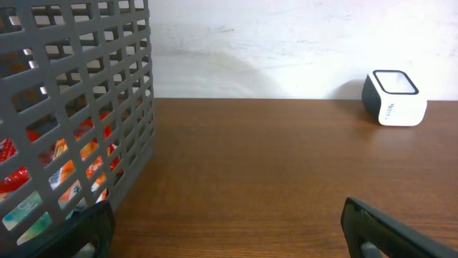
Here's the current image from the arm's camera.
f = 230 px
- What planar nudge makes the fingers point straight at the basket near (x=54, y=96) in millimeters? Answer in JSON. Positive means right and down.
- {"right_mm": -127, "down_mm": -20}
- Quick one: depth of the basket in millimeters? Answer in JSON.
- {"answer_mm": 167}
